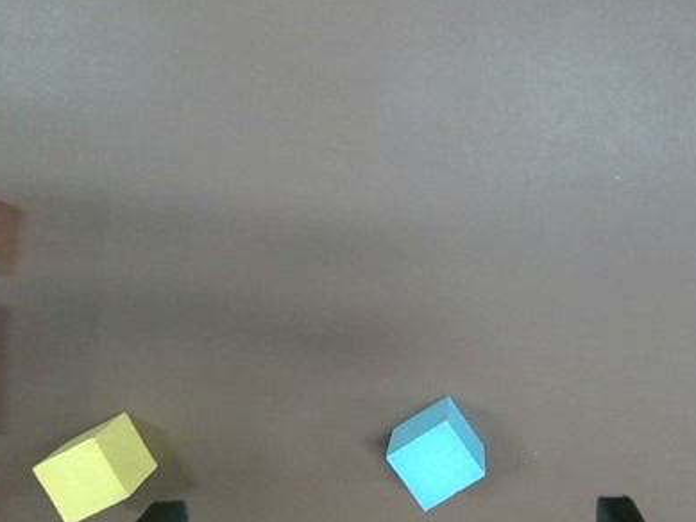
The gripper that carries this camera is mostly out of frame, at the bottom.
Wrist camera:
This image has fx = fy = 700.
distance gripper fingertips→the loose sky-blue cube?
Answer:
42.1 cm
